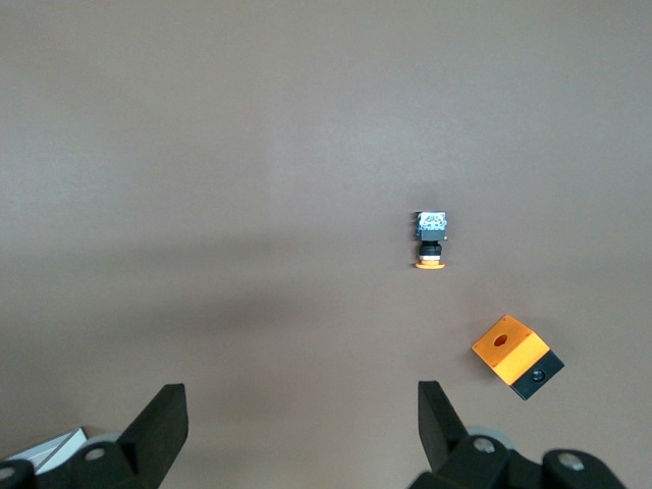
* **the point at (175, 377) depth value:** 57 centimeters.
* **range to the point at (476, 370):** 58 centimeters.
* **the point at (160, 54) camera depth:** 51 centimeters.
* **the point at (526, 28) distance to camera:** 51 centimeters.
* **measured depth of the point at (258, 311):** 56 centimeters.
